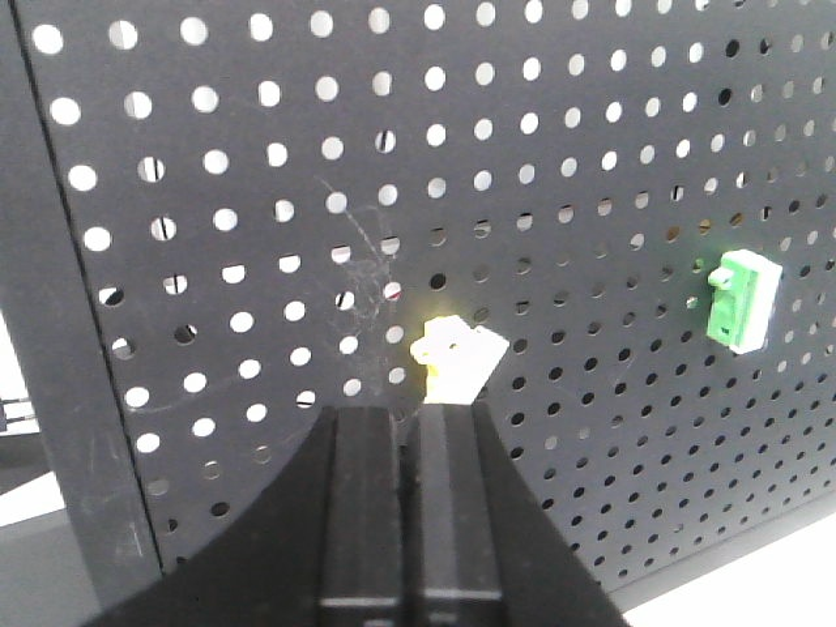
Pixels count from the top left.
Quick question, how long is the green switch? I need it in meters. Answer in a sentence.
The span of the green switch along its longest direction is 0.039 m.
